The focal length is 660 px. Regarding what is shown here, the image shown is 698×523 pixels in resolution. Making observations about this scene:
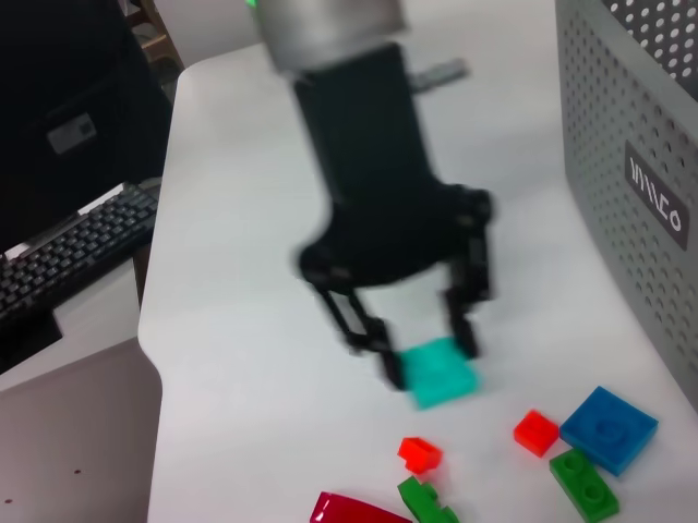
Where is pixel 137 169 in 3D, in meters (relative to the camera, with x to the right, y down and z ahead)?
(-0.271, -0.121, 0.828)

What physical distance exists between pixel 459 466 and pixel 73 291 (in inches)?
25.97

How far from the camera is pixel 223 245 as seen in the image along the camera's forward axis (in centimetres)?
49.9

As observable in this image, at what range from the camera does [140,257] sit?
85.4 cm

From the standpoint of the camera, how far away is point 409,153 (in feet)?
0.933

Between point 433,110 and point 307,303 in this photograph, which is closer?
point 307,303

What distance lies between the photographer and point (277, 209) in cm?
51.2

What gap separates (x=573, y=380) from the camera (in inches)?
13.44

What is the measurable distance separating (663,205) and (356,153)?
0.418 feet

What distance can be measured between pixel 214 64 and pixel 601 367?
544mm

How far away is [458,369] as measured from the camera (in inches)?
13.42

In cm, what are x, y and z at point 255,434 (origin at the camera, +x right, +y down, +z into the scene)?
(-5.6, 9.4, 37.0)

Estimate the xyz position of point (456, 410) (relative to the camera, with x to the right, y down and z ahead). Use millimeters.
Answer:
(53, 76, 347)

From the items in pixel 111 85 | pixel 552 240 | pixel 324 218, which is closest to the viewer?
pixel 552 240

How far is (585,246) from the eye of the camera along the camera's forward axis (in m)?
0.402

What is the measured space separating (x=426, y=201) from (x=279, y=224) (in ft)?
0.726

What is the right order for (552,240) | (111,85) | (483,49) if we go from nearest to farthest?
1. (552,240)
2. (483,49)
3. (111,85)

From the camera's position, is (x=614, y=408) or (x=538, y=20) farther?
(x=538, y=20)

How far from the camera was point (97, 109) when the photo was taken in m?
0.750

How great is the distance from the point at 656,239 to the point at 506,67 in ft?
1.039

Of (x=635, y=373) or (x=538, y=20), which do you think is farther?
(x=538, y=20)

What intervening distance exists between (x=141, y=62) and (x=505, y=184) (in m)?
0.486

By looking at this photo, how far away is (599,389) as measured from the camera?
1.056 feet
